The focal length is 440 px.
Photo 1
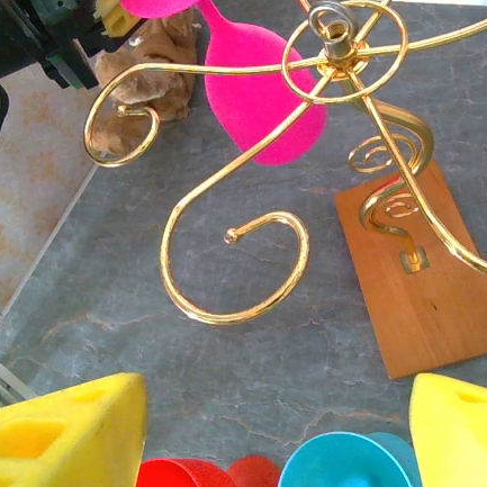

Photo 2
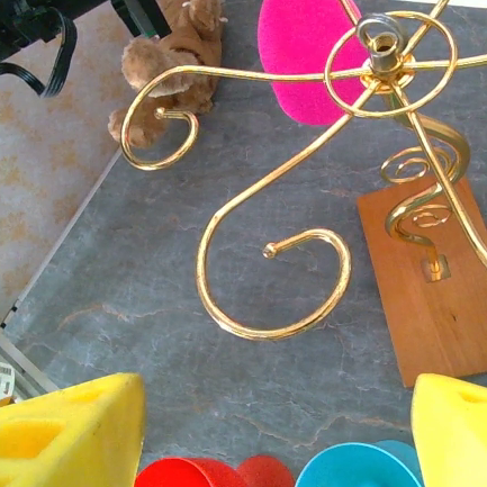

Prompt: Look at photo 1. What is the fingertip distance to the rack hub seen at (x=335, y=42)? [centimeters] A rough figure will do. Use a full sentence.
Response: Distance from the claw tips to the rack hub seen at (x=335, y=42) is estimated at 15 cm.

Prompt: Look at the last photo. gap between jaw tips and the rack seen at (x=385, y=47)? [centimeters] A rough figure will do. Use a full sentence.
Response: The distance from the fingertips to the rack seen at (x=385, y=47) is 16 cm.

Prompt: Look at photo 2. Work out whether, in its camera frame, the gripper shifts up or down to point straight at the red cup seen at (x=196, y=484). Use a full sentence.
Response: Judging by the wrist camera, the tool tip reaches alignment with the red cup seen at (x=196, y=484) by moving down.

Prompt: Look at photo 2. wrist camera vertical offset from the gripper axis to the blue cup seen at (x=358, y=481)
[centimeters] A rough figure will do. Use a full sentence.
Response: The TCP, moving up or down in the tool frame to center on the blue cup seen at (x=358, y=481), needs to go 26 cm down.

